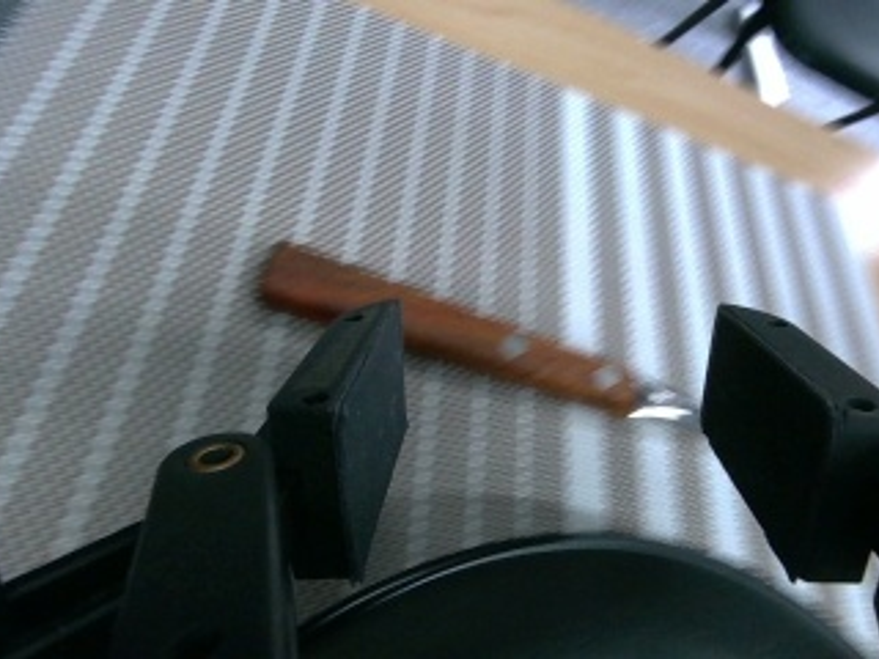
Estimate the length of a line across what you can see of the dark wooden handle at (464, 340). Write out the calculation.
Physical size ≈ 10.0 cm
Edge pixels: (266, 268), (635, 403)
Size in the image = sqrt((635 - 266)^2 + (403 - 268)^2) = 393 px
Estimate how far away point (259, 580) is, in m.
0.051
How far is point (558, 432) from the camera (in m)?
0.157
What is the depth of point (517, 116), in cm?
20.8
